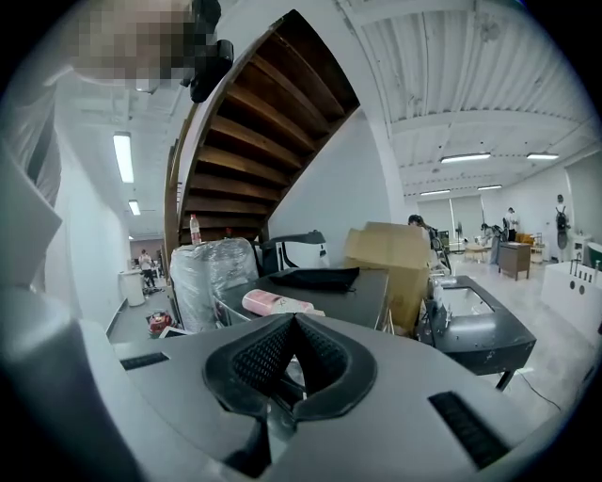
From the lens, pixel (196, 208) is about 126.8 centimetres away.
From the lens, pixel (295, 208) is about 191.1 centimetres away.
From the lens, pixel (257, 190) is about 164.4 centimetres away.
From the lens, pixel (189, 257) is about 74.9 centimetres away.
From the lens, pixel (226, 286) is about 82.7 centimetres away.
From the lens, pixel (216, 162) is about 103.7 centimetres away.
